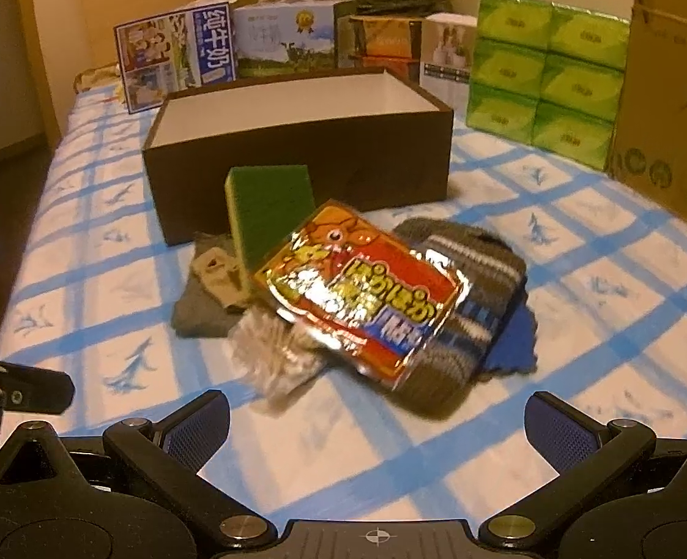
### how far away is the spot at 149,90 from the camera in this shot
94.7 centimeters

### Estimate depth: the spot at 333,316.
33.7 centimeters

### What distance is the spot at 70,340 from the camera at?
38.2 centimeters

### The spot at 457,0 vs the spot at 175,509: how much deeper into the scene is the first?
140.4 centimeters

